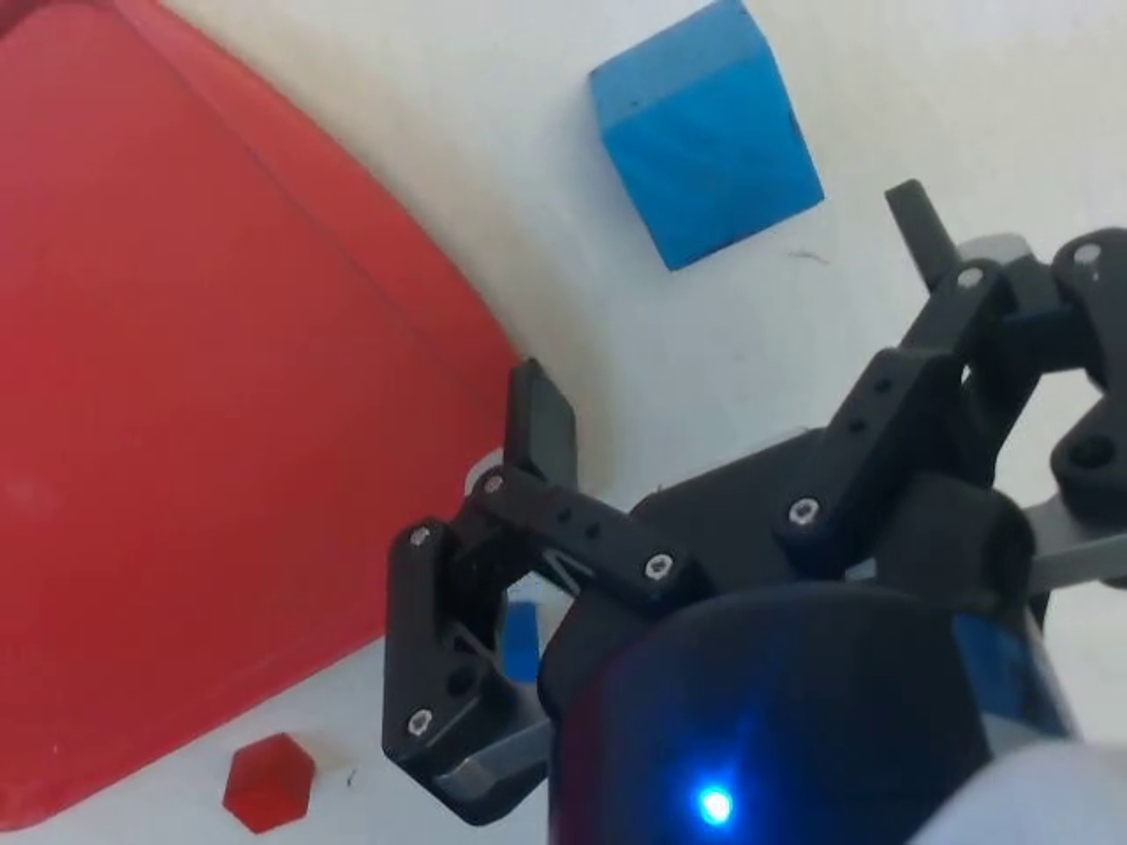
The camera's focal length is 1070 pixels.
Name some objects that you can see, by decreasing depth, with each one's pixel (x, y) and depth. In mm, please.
1. red hexagonal block: [268, 787], 497 mm
2. small blue block: [520, 645], 451 mm
3. red plastic tray: [233, 367], 383 mm
4. small blue block: [698, 125], 289 mm

